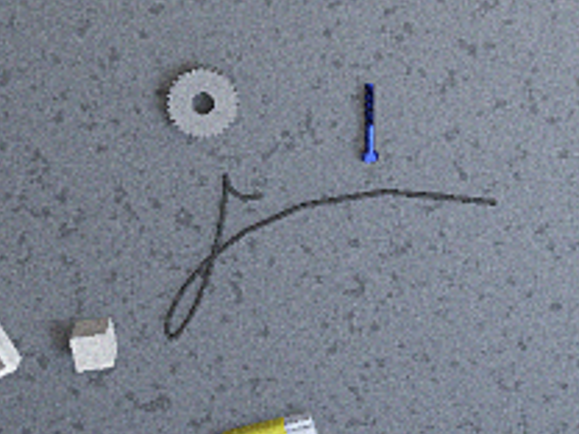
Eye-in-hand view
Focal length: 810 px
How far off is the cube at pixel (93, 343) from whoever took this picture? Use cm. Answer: 40.6
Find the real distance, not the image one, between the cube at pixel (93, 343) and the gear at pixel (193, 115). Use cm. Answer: 12.8
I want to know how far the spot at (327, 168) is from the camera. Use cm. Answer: 40.3
